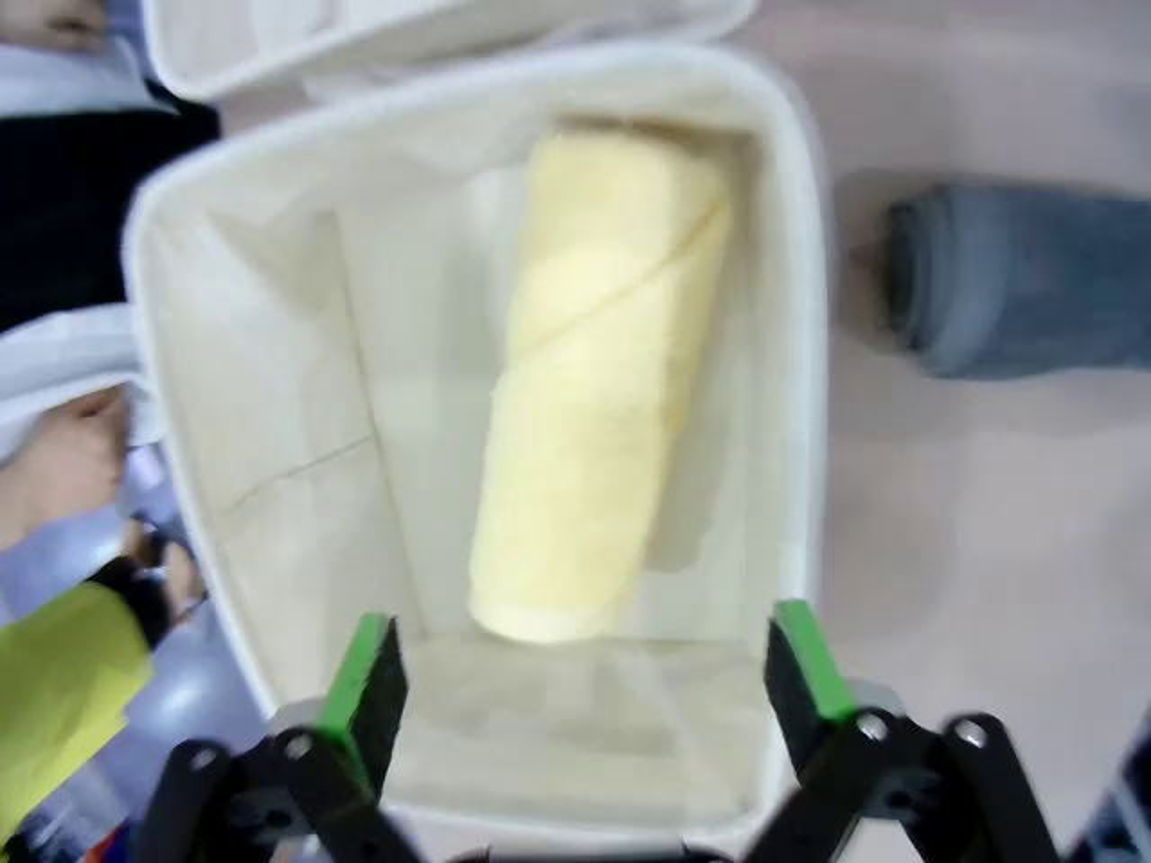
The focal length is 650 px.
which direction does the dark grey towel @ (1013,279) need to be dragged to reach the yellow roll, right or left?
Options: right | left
left

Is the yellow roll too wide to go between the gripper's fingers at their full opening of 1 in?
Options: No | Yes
Yes

